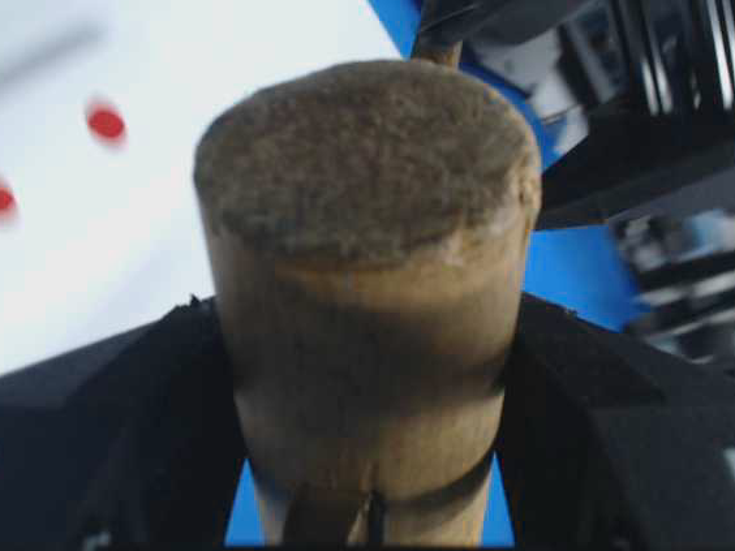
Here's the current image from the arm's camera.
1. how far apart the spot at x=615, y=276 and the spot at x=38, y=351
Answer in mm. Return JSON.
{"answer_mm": 589}
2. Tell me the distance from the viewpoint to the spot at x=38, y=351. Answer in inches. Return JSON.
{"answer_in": 12.3}
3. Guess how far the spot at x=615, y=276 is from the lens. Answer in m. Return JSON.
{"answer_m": 0.779}
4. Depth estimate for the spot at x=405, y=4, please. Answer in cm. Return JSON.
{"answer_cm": 60.1}
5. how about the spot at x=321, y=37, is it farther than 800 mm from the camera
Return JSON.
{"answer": false}
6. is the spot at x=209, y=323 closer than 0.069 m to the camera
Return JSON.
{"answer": false}
